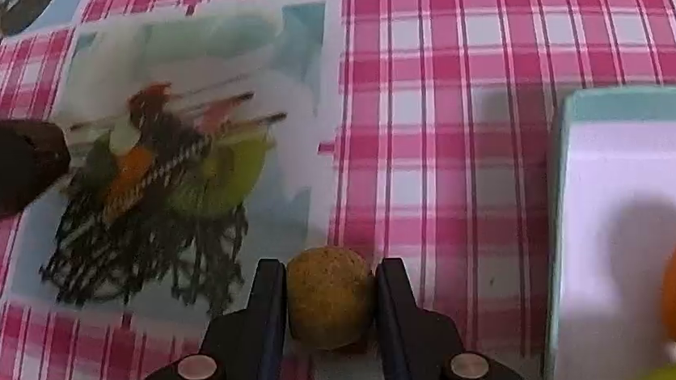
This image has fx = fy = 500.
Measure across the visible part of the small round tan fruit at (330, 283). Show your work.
Physical size ≈ 2.5 cm
Opposite edges: (329, 245), (333, 349)
Apparent size = √((333 - 329)² + (349 - 245)²) = 104 px
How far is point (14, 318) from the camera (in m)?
0.151
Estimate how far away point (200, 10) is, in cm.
19.2
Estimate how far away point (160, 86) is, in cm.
18.1
